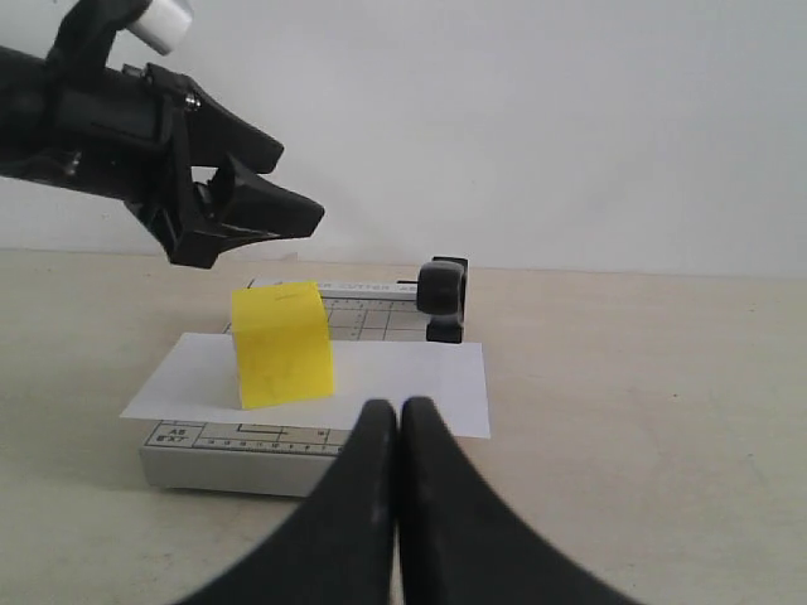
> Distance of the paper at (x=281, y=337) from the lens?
Looks like 0.402 m.
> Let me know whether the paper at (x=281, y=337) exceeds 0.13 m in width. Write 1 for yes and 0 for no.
0
